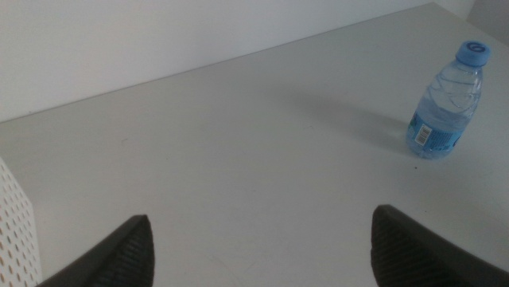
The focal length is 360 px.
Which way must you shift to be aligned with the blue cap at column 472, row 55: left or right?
right
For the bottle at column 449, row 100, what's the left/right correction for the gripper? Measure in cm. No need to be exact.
Probably 23 cm to the right.
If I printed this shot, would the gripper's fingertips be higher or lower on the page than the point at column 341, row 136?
In the shot, the gripper's fingertips appear lower than the point at column 341, row 136.
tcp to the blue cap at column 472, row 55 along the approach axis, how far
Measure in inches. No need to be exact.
12 in in the pointing direction.
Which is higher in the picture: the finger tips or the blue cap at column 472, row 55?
In the picture, the blue cap at column 472, row 55 appears higher than the finger tips.
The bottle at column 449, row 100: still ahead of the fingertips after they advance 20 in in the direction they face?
No
